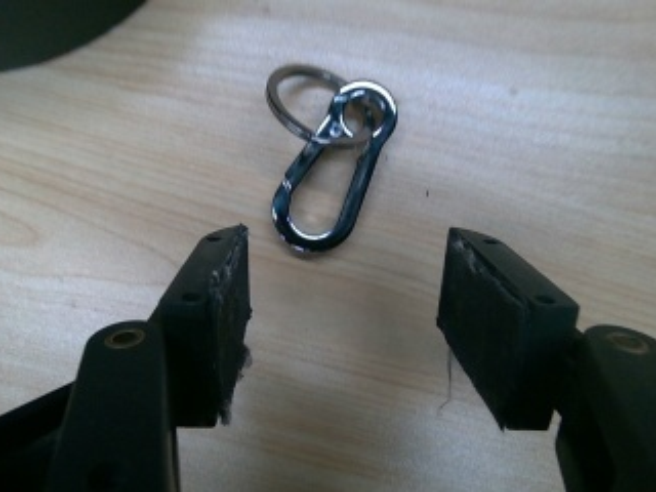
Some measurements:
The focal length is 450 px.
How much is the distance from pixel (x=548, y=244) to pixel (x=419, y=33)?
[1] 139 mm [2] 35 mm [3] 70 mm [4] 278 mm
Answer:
[3] 70 mm
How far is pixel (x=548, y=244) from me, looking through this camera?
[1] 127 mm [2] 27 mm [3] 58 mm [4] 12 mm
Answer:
[1] 127 mm
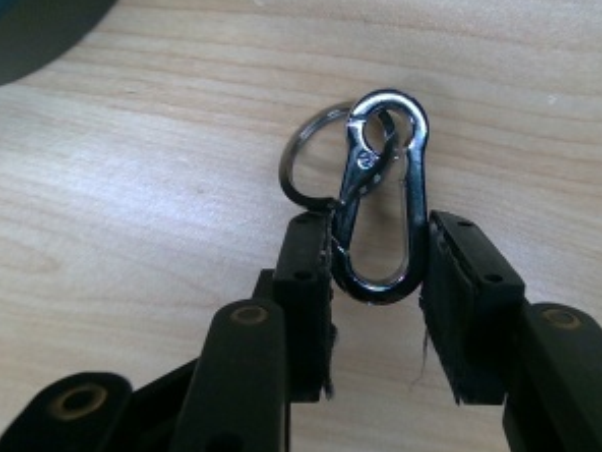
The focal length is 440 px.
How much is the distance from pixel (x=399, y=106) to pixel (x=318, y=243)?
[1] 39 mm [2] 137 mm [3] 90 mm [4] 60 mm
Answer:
[1] 39 mm
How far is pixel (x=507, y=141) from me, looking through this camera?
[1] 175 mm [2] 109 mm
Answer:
[2] 109 mm
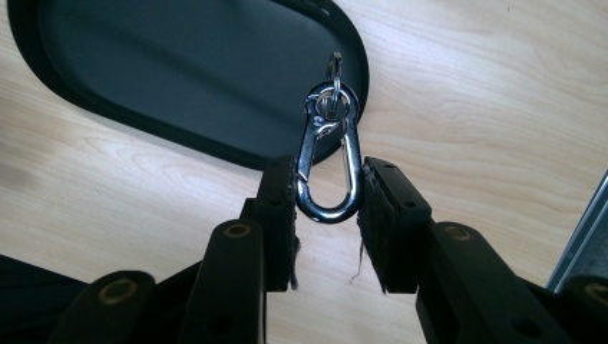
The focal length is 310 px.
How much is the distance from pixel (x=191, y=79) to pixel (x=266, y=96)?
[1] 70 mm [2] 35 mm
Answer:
[1] 70 mm
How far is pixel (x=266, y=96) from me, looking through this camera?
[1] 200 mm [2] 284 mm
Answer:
[2] 284 mm
